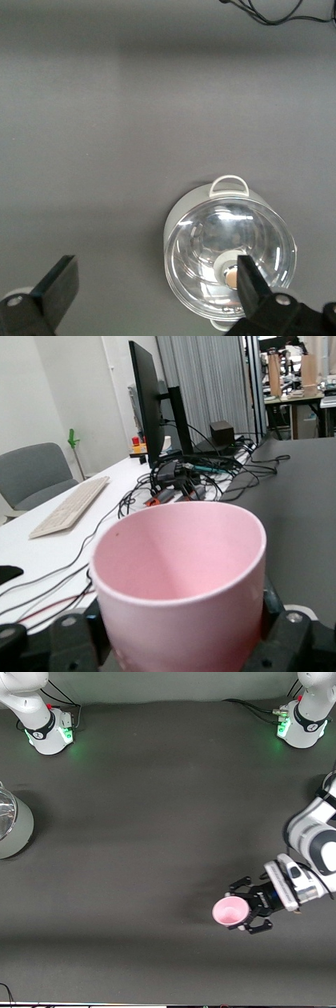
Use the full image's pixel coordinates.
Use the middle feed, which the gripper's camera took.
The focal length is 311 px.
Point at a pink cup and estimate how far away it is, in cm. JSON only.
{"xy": [180, 580], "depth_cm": 15.6}
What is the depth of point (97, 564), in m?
0.114
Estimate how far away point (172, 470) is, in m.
1.098
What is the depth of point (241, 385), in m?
2.528
